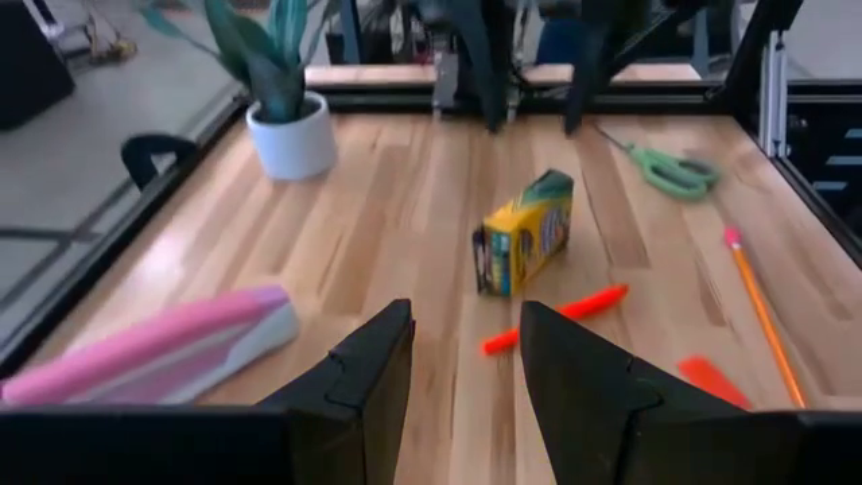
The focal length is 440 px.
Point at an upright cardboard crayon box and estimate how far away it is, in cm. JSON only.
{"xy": [524, 232], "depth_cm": 37.0}
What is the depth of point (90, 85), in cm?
336.6
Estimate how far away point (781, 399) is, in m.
0.32
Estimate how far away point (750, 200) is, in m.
0.49
